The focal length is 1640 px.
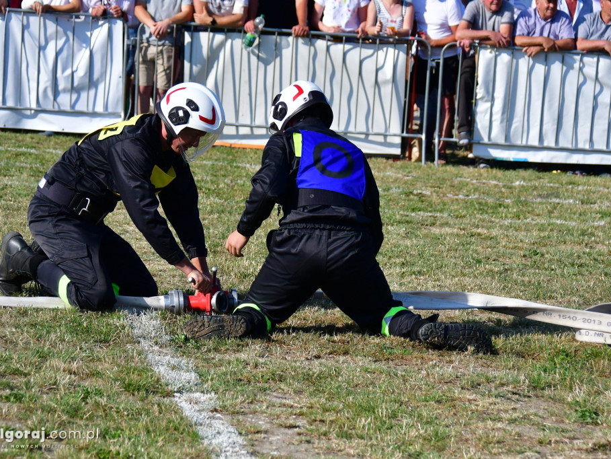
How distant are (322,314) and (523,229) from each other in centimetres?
617

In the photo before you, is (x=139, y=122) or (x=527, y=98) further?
(x=527, y=98)

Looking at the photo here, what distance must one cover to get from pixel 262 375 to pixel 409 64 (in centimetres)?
1540

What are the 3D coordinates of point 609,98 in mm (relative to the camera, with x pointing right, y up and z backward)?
(4366, 1875, -23494)

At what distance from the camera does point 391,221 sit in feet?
57.4

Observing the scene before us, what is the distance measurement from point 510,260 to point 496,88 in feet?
29.0

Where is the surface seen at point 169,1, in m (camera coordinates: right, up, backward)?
(-1.97, 3.28, -23.59)

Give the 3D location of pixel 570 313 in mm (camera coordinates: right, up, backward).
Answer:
(1709, -544, -10571)

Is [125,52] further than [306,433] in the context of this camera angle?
Yes

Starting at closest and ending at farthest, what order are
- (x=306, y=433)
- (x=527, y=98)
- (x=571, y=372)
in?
(x=306, y=433) < (x=571, y=372) < (x=527, y=98)

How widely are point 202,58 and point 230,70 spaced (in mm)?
440

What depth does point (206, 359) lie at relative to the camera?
9269 mm

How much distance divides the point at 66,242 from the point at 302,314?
1720mm

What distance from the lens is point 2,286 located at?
458 inches

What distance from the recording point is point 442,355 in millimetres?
9781

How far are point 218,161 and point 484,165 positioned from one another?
4.34m

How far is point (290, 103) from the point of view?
10828 millimetres

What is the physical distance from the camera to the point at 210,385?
330 inches

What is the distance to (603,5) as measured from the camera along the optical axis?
23.8 meters

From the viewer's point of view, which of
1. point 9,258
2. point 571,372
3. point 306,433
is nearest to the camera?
point 306,433

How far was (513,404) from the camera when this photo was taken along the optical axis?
8.31 m

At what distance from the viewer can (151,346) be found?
9.59 meters

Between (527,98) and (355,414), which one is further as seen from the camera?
(527,98)
